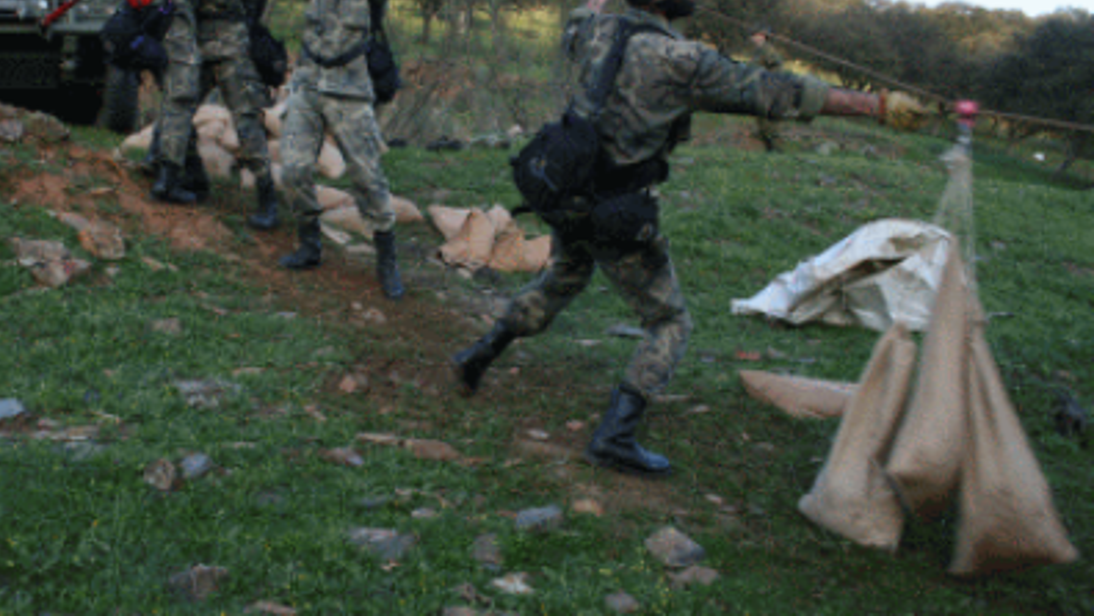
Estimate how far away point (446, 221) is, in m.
8.15
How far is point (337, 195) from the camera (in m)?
8.19
